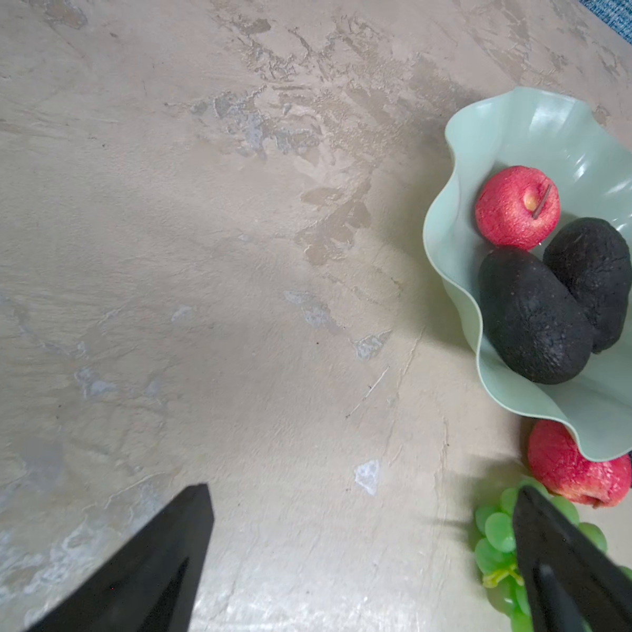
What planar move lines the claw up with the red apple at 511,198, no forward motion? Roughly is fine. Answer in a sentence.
Relative to where the gripper currently aims, the red apple at 511,198 lies 0.10 metres to the right and 0.04 metres up.
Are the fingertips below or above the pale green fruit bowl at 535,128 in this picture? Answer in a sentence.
The fingertips appear below the pale green fruit bowl at 535,128 in the picture.
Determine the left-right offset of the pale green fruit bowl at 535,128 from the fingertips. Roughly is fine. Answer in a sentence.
Compared with the fingertips, the pale green fruit bowl sits off to the side by 0.13 metres to the right.
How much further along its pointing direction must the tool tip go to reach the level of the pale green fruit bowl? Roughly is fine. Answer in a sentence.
Depth-wise, along the approach, the pale green fruit bowl lies in front of the fingers by 0.22 metres.
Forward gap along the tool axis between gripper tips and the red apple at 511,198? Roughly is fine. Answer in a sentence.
Projected onto the approach axis, the distance from the fingertips to the red apple at 511,198 comes to 0.18 metres.
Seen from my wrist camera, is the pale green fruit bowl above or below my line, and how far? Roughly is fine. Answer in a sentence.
In gripper coordinates, the vertical delta from the gripper's pointing axis to the pale green fruit bowl is 0.08 metres up.
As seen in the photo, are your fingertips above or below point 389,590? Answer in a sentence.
In the photo, the fingertips are above point 389,590.
